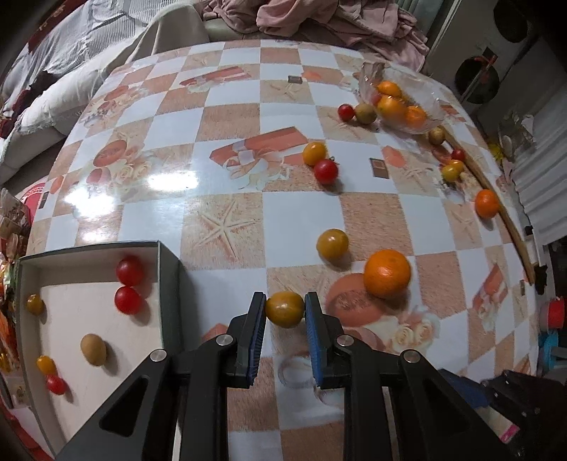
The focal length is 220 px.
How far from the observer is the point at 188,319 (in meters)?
0.139

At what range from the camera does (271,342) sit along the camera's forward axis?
0.141 m

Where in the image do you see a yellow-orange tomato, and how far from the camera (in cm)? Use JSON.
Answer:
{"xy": [284, 309], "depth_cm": 11.0}

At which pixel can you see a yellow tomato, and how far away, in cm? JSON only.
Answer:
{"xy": [332, 244], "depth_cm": 15.0}

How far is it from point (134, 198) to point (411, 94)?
1.281 feet

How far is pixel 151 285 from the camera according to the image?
141mm

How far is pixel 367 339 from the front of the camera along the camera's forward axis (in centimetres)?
14.7

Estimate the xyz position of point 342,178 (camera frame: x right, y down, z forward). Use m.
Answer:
(0.052, -0.058, 0.191)

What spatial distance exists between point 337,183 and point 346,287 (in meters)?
0.092

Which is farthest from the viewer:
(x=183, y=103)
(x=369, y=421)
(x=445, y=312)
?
(x=183, y=103)

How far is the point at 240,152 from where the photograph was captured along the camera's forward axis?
0.623 ft

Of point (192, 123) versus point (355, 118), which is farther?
point (355, 118)

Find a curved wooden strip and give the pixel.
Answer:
[511,227]

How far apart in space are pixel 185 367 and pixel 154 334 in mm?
89

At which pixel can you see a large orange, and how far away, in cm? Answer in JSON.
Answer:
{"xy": [387, 273], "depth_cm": 13.5}

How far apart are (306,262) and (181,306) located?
0.098m

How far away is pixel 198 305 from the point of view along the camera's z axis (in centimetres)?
14.4

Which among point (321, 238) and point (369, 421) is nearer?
point (369, 421)

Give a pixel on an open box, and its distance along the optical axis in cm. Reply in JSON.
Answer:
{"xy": [170, 284], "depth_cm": 12.8}

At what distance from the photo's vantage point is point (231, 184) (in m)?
0.178

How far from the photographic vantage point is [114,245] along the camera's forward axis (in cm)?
11.8

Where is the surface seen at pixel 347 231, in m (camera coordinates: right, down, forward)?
(0.051, -0.009, 0.174)
